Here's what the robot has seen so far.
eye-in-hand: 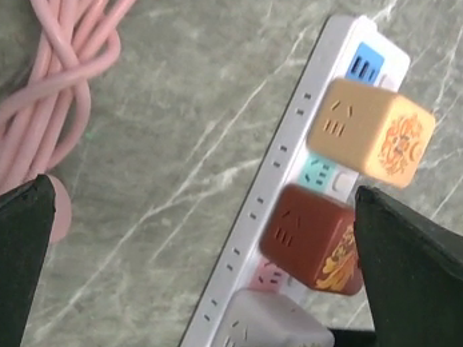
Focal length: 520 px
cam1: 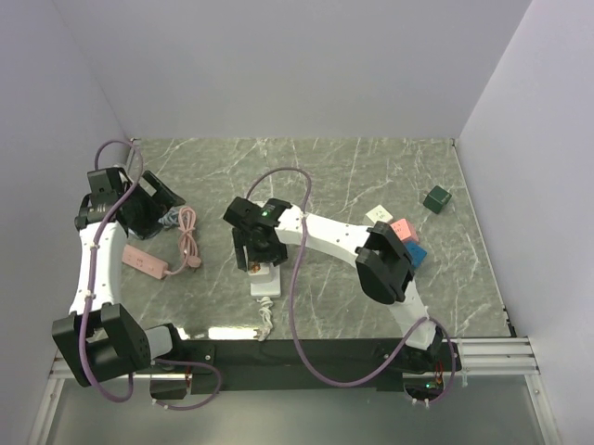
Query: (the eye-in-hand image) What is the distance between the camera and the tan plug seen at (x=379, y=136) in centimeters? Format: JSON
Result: {"result_cm": 33.0}
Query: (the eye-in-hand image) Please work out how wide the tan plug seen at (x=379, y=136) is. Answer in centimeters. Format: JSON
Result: {"result_cm": 7.7}
